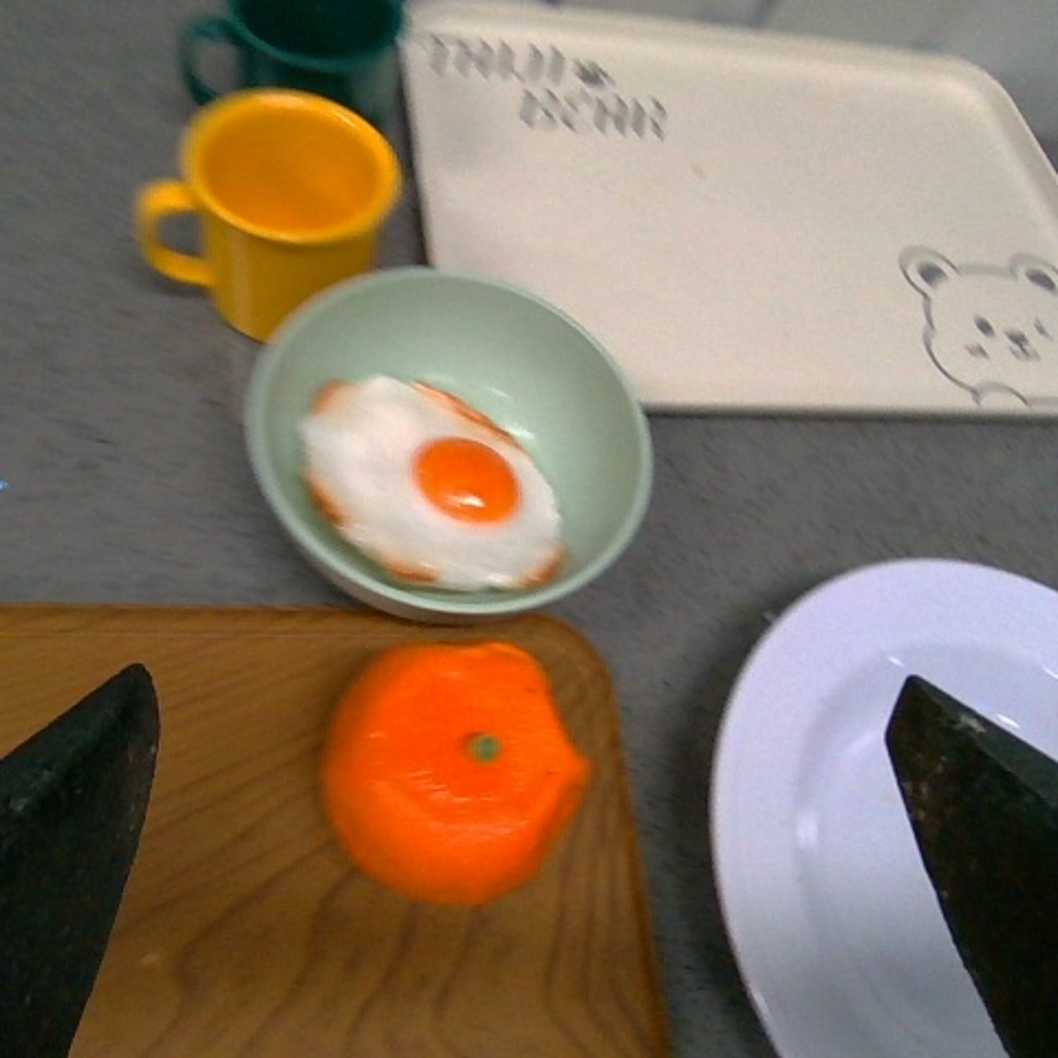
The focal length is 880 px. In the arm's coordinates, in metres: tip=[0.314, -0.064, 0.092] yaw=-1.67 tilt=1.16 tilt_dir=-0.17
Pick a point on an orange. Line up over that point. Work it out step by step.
Orange: pixel (455, 776)
Where the gripper would land: (362, 988)
Gap right in the image ≈ 0.015 m
Gap up in the image ≈ 0.040 m
Image right, in the arm's axes = (cos(yaw), sin(yaw)) = (cos(-1.67), sin(-1.67)) = (-0.099, -0.995)
Image up, in the arm's axes = (-sin(yaw), cos(yaw)) = (0.995, -0.099)
Move = gap right · image right + gap up · image up = 0.015 · (-0.099, -0.995) + 0.040 · (0.995, -0.099) = (0.038, -0.019) m
New position = tip + move = (0.314, -0.064) + (0.038, -0.019) = (0.352, -0.083) m
Distance to move = √(0.038² + (-0.019)²) = 0.042 m
Already lined up (within 0.02 m)? 0.042 ≥ 0.02, so no
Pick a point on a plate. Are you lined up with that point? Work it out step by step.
Plate: pixel (847, 957)
Where the gripper would land: (362, 988)
Gap right in the image ≈ 0.154 m
Gap up in the image ≈ 0.013 m
Image right, in the arm's axes = (cos(yaw), sin(yaw)) = (cos(-1.67), sin(-1.67)) = (-0.099, -0.995)
Image up, in the arm's axes = (-sin(yaw), cos(yaw)) = (0.995, -0.099)
Move = gap right · image right + gap up · image up = 0.154 · (-0.099, -0.995) + 0.013 · (0.995, -0.099) = (-0.002, -0.155) m
New position = tip + move = (0.314, -0.064) + (-0.002, -0.155) = (0.312, -0.219) m
Distance to move = √((-0.002)² + (-0.155)²) = 0.155 m
Lined up (within 0.02 m)? 0.155 ≥ 0.02, so no
